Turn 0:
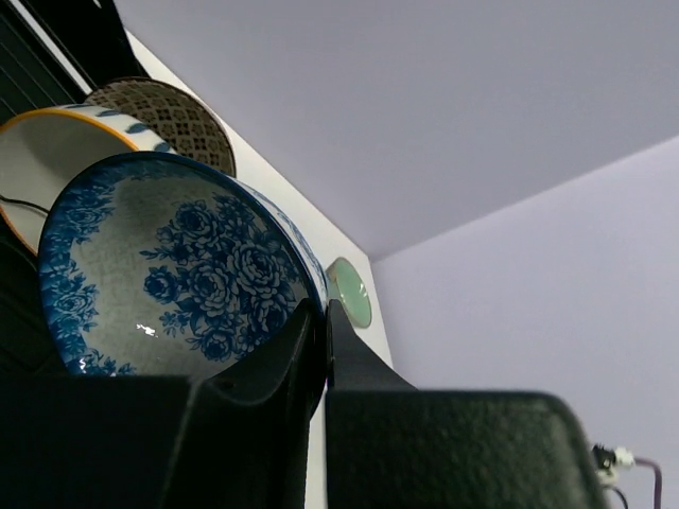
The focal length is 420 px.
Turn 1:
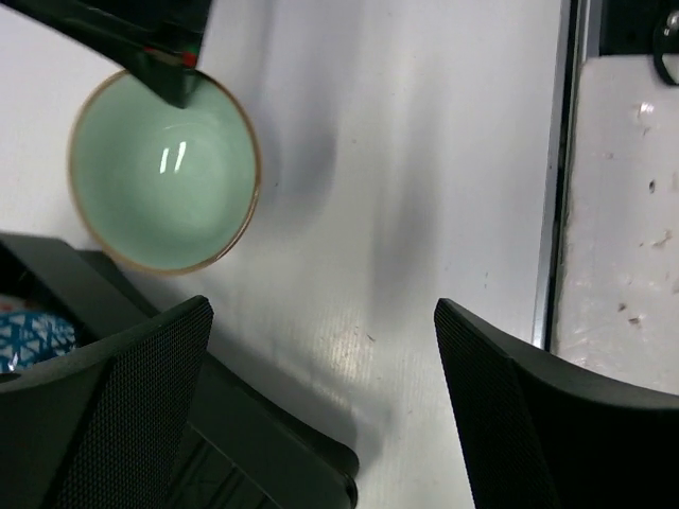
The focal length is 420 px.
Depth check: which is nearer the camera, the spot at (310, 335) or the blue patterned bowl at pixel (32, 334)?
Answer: the blue patterned bowl at pixel (32, 334)
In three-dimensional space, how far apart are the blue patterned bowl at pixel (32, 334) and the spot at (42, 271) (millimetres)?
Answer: about 39 mm
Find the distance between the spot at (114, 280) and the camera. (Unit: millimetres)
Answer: about 312 mm
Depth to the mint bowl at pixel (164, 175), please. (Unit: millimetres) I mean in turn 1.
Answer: about 276 mm
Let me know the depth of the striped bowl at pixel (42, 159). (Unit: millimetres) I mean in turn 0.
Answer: about 231 mm
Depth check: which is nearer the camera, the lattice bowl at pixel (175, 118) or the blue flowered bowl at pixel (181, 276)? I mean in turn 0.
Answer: the blue flowered bowl
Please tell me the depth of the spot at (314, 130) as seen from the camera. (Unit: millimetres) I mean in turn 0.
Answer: about 669 mm
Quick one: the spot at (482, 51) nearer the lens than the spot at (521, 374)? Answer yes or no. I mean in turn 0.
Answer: yes
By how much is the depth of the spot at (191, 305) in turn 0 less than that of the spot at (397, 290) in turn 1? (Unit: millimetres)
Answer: 119 mm
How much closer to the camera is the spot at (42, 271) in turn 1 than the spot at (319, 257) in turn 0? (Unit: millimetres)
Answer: 510 mm
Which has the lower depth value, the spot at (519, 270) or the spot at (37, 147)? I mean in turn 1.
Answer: the spot at (519, 270)
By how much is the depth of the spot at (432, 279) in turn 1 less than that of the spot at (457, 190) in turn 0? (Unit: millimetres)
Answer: 561 mm
